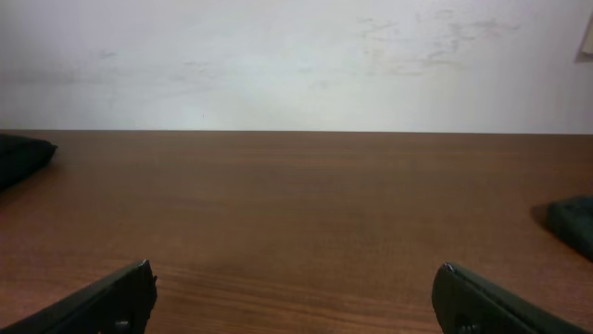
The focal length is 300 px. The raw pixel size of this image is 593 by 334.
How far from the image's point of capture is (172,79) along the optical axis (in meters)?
0.640

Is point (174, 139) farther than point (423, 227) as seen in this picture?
Yes

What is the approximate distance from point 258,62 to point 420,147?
34.6 centimetres

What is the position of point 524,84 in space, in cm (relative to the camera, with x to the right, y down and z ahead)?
(40.6, -14.2, 52.2)

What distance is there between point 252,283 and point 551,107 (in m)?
0.595

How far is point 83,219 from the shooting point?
417 millimetres

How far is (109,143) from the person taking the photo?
25.93 inches

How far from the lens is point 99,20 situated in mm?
606

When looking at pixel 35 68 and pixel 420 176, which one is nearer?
pixel 420 176

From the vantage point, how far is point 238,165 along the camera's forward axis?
52.5cm

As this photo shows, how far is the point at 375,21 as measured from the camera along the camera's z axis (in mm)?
518

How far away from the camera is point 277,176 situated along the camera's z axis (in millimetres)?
481

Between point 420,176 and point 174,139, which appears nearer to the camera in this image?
point 420,176

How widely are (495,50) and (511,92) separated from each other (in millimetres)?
85

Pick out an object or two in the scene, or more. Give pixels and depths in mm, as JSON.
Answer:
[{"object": "white wall", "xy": [296, 56], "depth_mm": 571}]

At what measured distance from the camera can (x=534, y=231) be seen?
0.337 meters

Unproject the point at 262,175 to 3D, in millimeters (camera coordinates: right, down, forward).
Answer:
(-50, 16, 487)

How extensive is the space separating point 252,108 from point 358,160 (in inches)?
10.26
